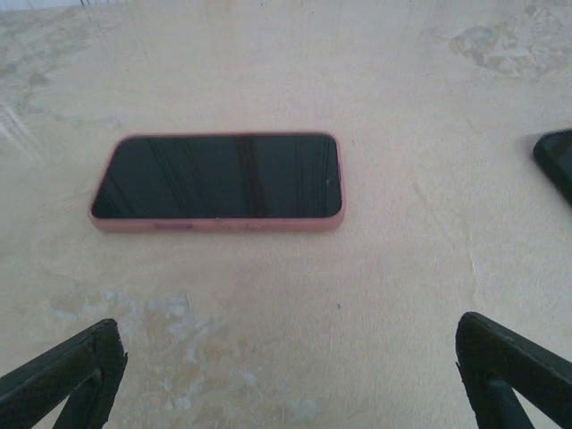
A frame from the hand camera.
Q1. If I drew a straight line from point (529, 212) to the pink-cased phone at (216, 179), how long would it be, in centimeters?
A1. Approximately 18.7 cm

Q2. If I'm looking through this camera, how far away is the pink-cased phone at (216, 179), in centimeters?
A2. Approximately 21.2 cm

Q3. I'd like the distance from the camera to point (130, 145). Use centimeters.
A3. Approximately 23.2 cm

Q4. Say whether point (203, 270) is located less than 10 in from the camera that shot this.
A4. Yes

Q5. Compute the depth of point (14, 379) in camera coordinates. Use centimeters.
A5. Approximately 6.2 cm

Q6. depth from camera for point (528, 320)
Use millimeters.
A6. Approximately 168 mm

